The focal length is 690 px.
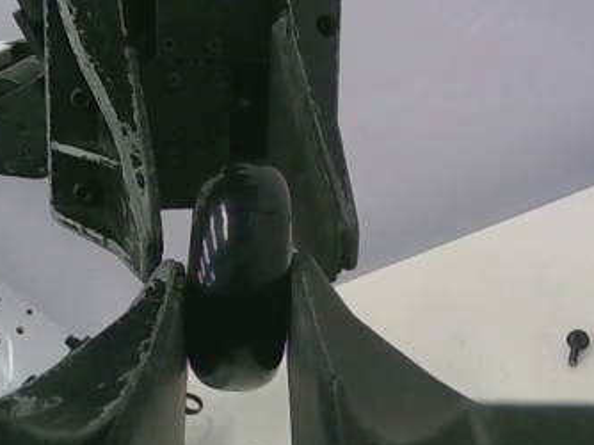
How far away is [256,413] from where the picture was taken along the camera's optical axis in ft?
2.02

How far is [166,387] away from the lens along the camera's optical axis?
96 millimetres

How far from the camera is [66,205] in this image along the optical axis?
0.22 meters

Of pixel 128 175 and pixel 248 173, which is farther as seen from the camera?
pixel 128 175

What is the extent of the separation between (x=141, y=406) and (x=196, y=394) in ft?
2.05

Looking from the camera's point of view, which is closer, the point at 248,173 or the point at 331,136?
the point at 248,173

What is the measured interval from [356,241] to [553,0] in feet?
2.20

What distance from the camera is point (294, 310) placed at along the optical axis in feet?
0.40

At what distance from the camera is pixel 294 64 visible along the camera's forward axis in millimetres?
203

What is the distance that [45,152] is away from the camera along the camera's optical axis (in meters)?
0.33

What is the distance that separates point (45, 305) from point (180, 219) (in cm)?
20.1

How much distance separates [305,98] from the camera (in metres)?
0.20

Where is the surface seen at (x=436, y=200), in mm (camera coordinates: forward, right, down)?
(826, 162, -27)

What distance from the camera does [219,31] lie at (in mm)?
227

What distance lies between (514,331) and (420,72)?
31.2cm

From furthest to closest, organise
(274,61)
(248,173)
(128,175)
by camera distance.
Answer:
1. (274,61)
2. (128,175)
3. (248,173)

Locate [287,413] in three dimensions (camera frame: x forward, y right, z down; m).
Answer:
(0.601, -0.009, 0.163)

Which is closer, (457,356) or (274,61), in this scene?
(274,61)

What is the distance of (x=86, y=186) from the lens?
0.714ft

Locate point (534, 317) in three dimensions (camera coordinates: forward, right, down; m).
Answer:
(0.595, 0.196, 0.078)

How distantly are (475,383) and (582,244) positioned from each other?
7.82 inches

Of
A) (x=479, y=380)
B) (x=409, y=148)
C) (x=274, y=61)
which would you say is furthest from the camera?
(x=409, y=148)

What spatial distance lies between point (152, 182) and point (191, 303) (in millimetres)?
48
